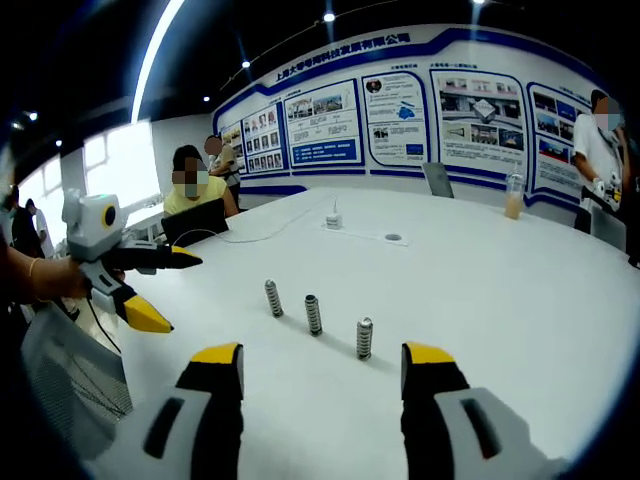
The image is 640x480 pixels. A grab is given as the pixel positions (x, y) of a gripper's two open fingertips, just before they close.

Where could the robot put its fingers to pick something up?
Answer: [[303, 315], [324, 318]]

